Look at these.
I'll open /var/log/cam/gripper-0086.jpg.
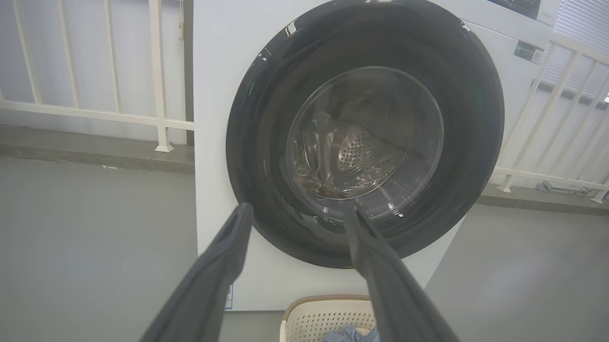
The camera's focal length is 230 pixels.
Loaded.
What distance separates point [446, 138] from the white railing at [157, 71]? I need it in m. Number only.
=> 1.270
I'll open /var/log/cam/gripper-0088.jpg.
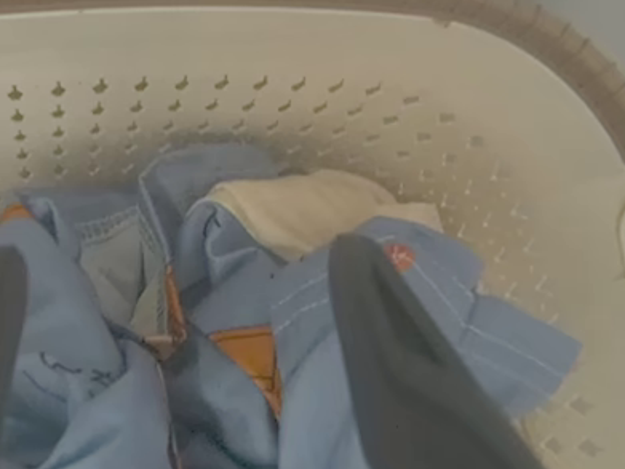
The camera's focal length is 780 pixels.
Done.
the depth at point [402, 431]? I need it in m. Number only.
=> 0.081
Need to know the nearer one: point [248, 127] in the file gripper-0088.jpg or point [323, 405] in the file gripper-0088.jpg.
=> point [323, 405] in the file gripper-0088.jpg
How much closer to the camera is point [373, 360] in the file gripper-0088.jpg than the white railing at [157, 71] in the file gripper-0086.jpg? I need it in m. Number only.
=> 1.019
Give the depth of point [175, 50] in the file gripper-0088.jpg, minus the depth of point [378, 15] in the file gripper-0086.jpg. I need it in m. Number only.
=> -0.084
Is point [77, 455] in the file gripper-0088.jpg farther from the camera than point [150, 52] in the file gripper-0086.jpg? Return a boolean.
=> False
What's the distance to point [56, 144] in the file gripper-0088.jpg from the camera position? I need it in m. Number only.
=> 0.257
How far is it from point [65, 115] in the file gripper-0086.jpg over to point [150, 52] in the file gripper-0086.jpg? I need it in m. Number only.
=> 0.575
